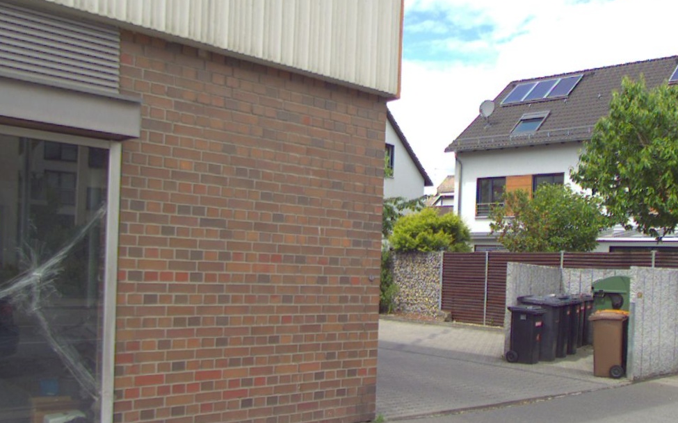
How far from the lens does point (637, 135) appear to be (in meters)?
15.4

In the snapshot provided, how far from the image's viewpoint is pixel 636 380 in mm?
9511

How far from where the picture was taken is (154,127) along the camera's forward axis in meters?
5.16

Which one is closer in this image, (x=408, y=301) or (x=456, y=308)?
(x=456, y=308)

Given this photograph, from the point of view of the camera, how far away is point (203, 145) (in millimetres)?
5410

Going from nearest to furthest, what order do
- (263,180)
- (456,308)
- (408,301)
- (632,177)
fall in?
(263,180) < (632,177) < (456,308) < (408,301)

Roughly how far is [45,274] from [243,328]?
1606 millimetres

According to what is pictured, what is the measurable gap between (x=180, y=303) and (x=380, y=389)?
3.52 m

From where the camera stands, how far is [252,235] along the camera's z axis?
18.5 ft

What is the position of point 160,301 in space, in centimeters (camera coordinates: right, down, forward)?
(-134, 65, 512)

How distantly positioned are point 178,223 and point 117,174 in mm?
581

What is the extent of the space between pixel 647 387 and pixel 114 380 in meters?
7.26

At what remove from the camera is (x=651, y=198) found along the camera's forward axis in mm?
14114

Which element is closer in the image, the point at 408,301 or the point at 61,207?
the point at 61,207

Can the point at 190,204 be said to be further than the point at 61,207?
Yes

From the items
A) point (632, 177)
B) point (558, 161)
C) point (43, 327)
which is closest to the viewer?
point (43, 327)

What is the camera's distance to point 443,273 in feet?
61.3

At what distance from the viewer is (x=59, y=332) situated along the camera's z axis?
463cm

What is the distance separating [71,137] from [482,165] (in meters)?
27.0

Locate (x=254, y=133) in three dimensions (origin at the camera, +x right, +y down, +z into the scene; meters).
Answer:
(-0.69, -0.61, 5.69)

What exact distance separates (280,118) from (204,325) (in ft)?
5.85

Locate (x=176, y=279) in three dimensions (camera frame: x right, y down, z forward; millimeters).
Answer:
(-1235, 501, 5216)

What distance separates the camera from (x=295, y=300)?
5930 mm
